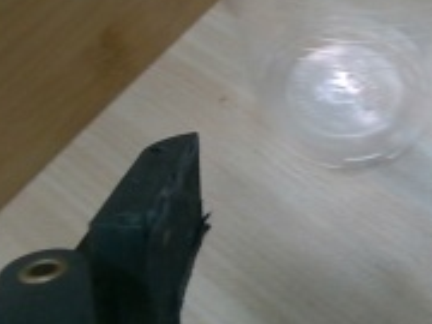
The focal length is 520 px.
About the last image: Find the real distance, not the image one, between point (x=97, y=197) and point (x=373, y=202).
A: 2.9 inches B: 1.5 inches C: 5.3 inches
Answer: A
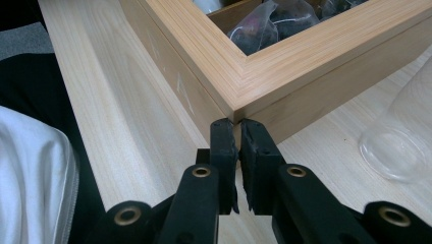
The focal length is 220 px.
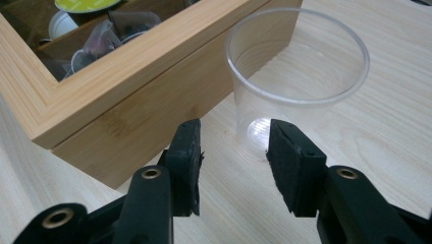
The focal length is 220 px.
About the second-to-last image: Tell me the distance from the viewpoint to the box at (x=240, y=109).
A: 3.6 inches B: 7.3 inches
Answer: A
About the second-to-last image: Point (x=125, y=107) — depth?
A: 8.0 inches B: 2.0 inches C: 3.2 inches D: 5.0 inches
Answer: A
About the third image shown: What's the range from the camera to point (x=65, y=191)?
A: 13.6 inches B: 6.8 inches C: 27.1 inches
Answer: B
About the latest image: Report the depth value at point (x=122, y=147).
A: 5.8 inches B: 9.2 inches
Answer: A
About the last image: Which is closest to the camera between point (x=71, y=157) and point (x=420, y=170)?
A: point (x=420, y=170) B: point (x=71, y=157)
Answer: B
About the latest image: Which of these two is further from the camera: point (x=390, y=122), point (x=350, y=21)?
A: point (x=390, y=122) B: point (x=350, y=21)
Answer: B
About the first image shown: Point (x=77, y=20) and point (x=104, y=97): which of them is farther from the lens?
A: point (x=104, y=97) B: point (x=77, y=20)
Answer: A
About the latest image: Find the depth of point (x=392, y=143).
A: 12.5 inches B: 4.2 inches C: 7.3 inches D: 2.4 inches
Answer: C
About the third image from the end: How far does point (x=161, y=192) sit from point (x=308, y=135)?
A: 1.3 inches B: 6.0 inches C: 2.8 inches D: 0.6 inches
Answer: C
